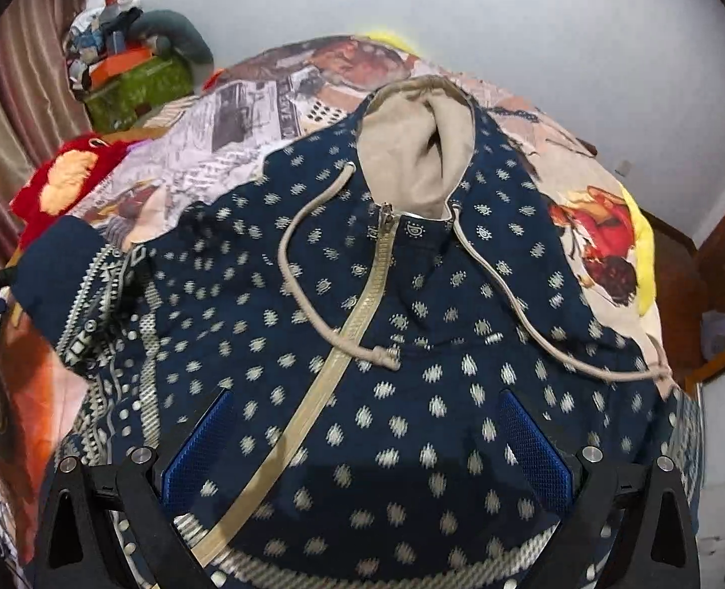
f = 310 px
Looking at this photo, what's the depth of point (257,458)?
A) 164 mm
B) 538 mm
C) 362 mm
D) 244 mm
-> A)
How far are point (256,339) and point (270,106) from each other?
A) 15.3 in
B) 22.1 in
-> A)
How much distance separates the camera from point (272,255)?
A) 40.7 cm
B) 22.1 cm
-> B)
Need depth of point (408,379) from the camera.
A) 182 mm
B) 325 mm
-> A)
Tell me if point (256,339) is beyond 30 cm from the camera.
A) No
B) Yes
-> A)
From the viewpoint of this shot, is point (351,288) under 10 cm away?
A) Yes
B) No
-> B)
